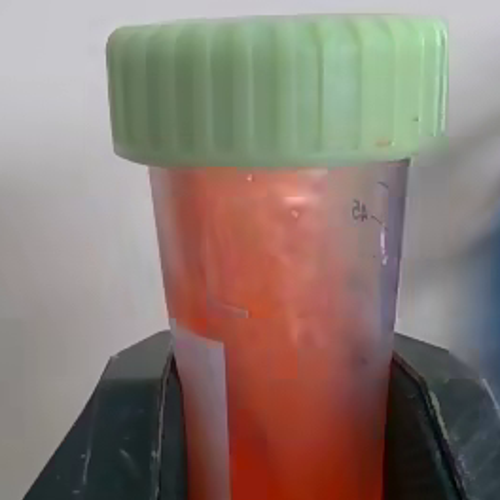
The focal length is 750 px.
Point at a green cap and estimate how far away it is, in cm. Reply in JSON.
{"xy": [258, 89], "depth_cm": 6.6}
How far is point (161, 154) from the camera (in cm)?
7.2
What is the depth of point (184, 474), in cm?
8.2
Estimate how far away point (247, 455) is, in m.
0.08
